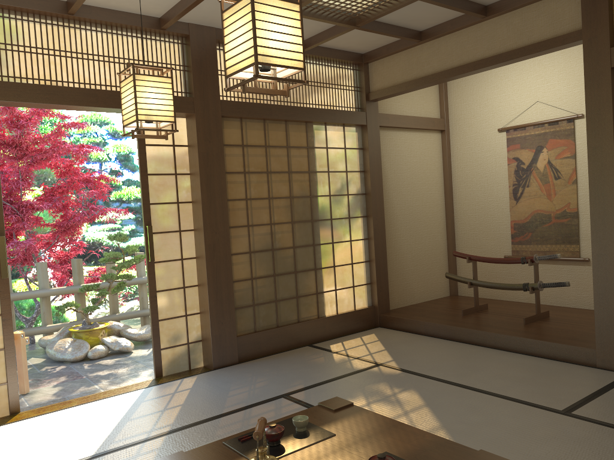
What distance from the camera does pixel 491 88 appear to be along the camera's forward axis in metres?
6.16

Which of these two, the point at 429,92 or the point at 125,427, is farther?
the point at 429,92

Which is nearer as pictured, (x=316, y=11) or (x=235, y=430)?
(x=235, y=430)

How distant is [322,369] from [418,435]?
218 centimetres

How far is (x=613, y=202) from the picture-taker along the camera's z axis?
12.7 feet

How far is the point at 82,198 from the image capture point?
694 centimetres

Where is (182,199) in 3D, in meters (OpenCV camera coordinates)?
(-1.10, -0.27, 4.69)

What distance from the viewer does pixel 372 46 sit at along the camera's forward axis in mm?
5527

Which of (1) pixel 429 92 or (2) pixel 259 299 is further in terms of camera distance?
(1) pixel 429 92

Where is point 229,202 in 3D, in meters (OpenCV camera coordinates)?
(-0.70, -0.25, 4.86)

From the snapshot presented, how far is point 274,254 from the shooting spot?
5153 mm

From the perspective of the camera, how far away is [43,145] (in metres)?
6.68

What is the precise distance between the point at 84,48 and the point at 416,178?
3884 mm

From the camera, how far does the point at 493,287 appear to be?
213 inches

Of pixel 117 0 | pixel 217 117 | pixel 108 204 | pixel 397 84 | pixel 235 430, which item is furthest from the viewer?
pixel 108 204

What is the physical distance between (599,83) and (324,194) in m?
2.65

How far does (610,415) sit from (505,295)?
313 centimetres

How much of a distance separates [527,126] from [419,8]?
208cm

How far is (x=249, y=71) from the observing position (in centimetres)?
208

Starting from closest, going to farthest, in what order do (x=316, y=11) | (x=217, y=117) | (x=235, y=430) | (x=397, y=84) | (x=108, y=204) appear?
(x=235, y=430)
(x=316, y=11)
(x=217, y=117)
(x=397, y=84)
(x=108, y=204)

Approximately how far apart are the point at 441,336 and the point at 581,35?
2896mm

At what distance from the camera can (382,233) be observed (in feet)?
19.5

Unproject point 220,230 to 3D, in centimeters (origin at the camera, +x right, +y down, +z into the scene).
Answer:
(-76, 1, 470)
